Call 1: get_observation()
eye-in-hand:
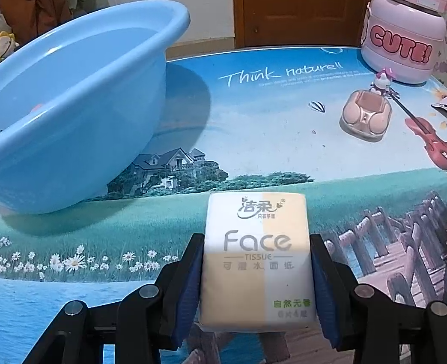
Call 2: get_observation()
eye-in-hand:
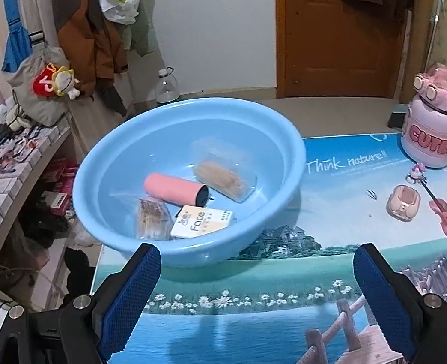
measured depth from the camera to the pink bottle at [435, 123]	28.4 centimeters.
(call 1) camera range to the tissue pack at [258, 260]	10.2 centimeters.
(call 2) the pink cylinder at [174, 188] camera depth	33.1 centimeters.
